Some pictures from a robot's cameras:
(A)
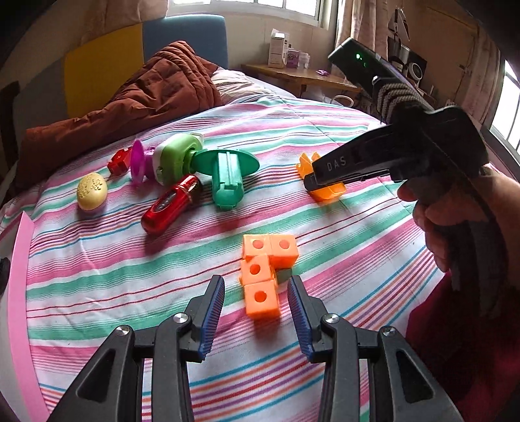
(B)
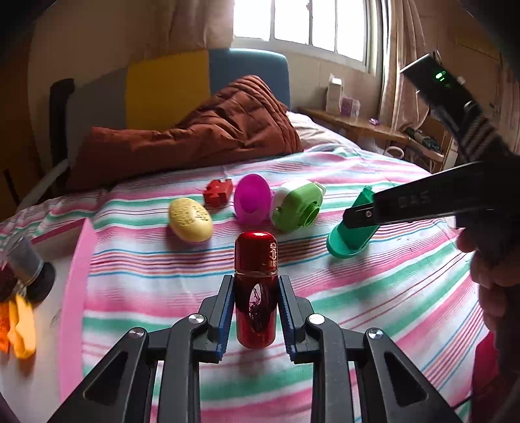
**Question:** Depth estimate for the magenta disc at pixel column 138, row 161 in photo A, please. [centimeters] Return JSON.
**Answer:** {"answer_cm": 18.8}

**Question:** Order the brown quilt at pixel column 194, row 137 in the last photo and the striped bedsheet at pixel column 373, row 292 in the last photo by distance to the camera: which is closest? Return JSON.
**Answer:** {"answer": "striped bedsheet"}

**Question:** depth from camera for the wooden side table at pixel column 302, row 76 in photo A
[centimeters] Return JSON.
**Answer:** {"answer_cm": 67.3}

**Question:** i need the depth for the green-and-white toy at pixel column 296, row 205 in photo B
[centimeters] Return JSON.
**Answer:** {"answer_cm": 18.4}

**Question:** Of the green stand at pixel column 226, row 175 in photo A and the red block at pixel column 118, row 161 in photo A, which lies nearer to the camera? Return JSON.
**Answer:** {"answer": "green stand"}

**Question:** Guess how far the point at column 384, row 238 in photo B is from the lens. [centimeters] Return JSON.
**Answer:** {"answer_cm": 20.9}

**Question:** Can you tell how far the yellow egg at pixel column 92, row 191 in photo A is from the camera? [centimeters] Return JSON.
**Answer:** {"answer_cm": 16.0}

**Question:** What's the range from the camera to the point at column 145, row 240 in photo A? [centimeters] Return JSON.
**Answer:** {"answer_cm": 15.8}

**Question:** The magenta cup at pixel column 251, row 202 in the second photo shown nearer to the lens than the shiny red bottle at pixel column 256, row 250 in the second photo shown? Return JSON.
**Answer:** {"answer": false}

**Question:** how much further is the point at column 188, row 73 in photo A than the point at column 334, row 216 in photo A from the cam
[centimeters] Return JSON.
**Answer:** {"answer_cm": 13.5}

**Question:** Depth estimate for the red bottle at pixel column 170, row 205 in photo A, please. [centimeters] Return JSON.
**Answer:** {"answer_cm": 16.2}

